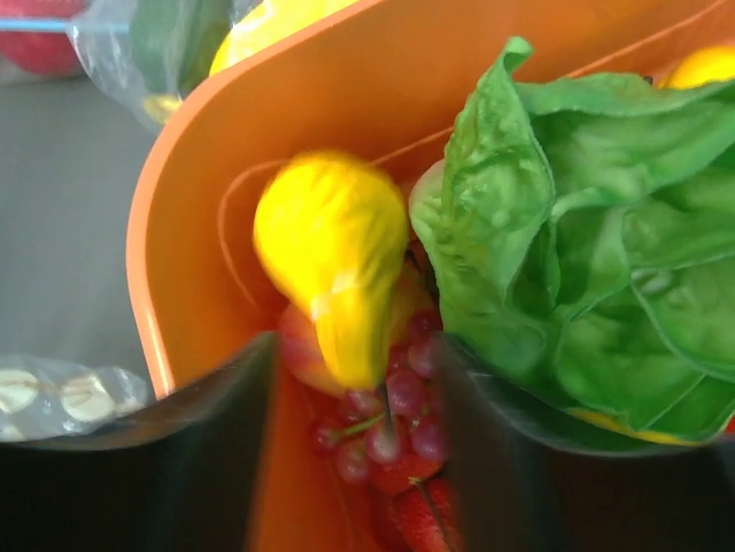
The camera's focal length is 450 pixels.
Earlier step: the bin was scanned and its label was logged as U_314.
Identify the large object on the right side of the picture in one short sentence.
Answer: It is a fake leafy green vegetable that looks like lettuce.
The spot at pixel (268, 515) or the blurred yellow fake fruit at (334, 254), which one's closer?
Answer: blurred yellow fake fruit at (334, 254)
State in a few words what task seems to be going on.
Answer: Picking or placing fake produce
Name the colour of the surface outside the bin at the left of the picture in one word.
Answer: Gray
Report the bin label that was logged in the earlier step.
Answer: U_314
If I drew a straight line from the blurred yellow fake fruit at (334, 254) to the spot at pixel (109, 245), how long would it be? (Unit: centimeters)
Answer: 28.4
